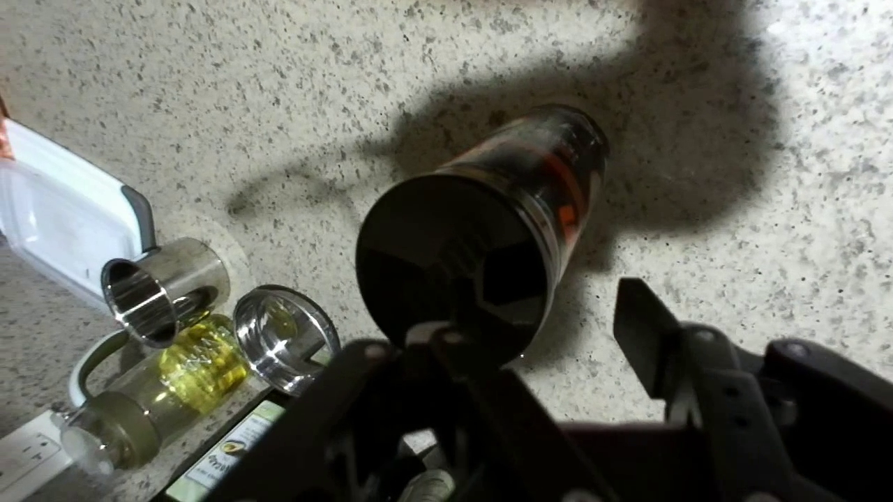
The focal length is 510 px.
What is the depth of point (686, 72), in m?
0.326
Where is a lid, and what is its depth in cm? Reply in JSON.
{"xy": [283, 325], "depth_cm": 56.1}
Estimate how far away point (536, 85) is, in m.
0.369
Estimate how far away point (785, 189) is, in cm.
32.8
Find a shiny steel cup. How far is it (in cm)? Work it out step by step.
Location: (165, 288)
Endpoints: (154, 249), (179, 330)
Span in pixels = √((179 − 154)² + (330 − 249)²) = 85 px
Physical span ≈ 9.0 cm
Depth = focal length × physical span / span in pixels = 510 × 9.0 / 85 = 54.0 cm
